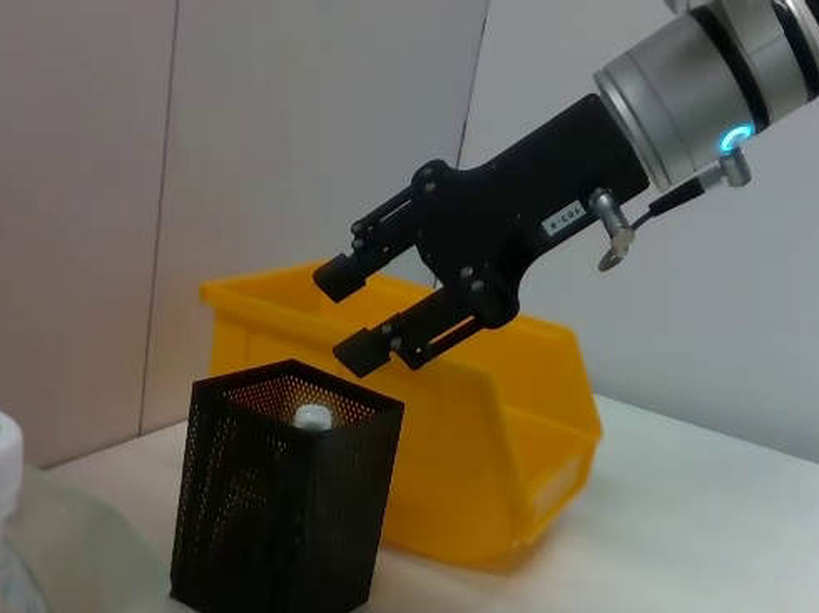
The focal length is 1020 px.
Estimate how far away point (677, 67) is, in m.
0.38
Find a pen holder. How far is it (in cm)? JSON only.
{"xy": [288, 500], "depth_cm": 44.0}
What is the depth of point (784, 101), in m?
0.38
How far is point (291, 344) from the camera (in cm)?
56.4
